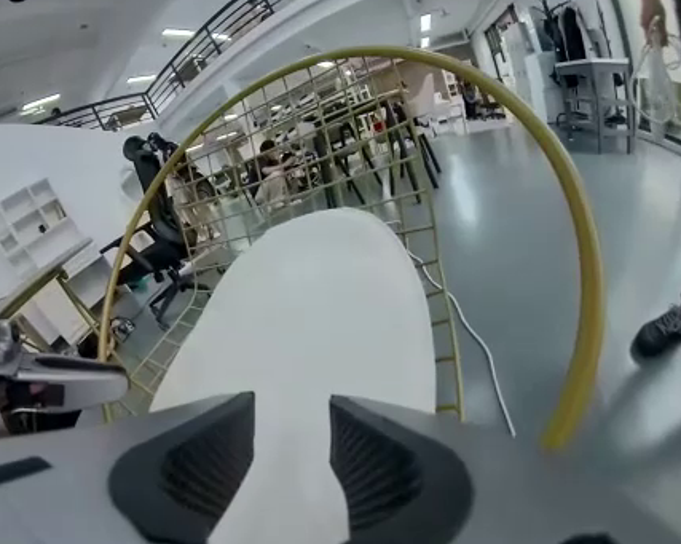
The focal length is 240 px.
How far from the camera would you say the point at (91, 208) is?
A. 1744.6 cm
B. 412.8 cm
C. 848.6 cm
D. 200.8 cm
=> D
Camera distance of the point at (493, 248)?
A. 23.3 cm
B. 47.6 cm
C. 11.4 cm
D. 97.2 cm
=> D
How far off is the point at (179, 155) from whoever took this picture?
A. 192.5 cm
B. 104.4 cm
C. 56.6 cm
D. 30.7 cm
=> D
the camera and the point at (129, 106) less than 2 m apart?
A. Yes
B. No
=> B
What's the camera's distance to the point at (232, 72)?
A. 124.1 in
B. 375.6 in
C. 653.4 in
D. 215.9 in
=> A
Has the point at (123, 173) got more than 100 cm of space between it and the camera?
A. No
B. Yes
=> B
